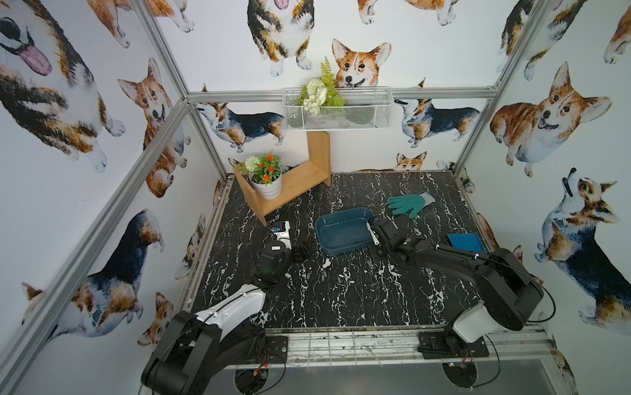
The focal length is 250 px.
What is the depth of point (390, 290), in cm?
87.1
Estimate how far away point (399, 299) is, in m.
0.852
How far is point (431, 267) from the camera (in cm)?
61.1
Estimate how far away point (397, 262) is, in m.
0.674
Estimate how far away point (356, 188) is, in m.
1.187
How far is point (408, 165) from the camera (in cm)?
126.7
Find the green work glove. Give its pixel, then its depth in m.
(414, 204), 1.101 m
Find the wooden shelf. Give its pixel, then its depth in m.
(300, 178), 1.162 m
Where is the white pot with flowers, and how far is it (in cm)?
(265, 172), 94.3 cm
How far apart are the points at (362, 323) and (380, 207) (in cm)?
48.6
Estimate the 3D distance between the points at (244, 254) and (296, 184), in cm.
36.4
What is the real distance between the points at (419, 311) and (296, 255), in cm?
45.4
